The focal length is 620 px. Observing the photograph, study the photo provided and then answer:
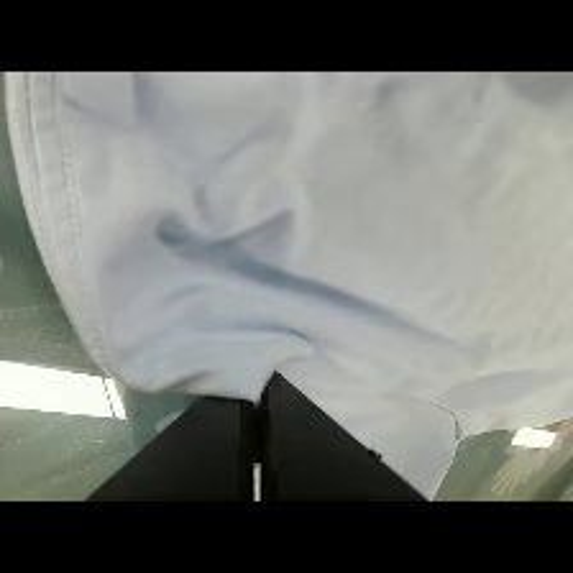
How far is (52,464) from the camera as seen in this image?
0.593 feet

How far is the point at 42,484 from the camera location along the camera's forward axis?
0.183 meters

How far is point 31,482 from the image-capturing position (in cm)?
18.1

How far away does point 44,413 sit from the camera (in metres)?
0.169

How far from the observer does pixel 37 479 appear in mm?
181

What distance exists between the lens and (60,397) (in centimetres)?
16.9

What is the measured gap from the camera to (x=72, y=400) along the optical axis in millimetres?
172

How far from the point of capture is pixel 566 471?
0.545m
